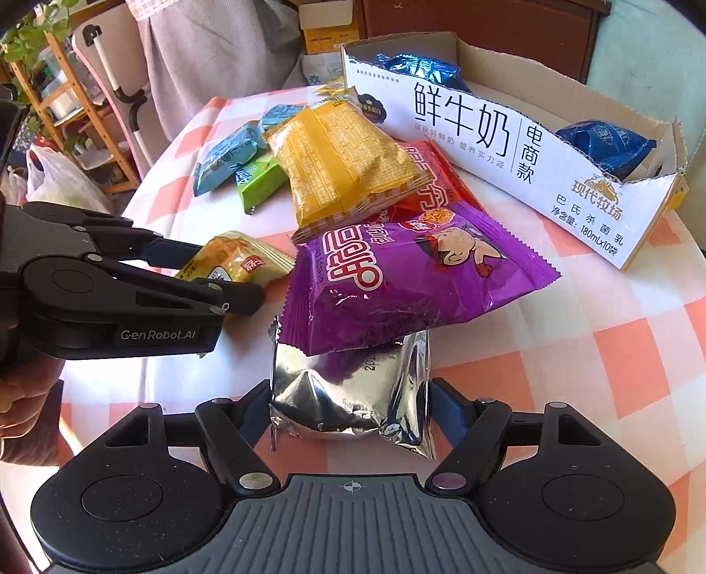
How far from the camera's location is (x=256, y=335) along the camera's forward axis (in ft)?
0.618

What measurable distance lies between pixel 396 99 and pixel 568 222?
0.164 meters

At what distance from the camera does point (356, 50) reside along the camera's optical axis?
0.777ft

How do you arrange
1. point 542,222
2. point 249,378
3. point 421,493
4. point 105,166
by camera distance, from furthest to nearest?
point 105,166
point 542,222
point 249,378
point 421,493

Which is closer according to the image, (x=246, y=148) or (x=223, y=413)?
(x=223, y=413)

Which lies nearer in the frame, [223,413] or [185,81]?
[223,413]

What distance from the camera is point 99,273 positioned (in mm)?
100

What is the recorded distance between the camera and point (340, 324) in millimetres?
110

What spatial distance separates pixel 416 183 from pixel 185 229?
192 mm

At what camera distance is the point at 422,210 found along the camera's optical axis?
183 millimetres

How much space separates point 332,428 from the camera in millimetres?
113

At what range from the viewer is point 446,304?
11.9 cm

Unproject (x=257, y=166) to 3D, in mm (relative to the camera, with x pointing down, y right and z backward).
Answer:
(-111, -77, -240)

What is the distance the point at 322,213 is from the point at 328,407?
94mm

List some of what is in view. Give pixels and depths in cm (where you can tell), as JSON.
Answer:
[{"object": "red packet", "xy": [437, 186]}, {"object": "purple crisp bag", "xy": [411, 283], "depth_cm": 11.0}, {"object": "crinkled silver packet", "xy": [353, 367], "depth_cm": 11.9}]

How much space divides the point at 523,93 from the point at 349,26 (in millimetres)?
479

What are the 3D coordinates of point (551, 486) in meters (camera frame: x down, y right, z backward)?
(0.035, 0.038, -0.049)

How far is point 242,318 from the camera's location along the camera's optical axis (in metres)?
0.196
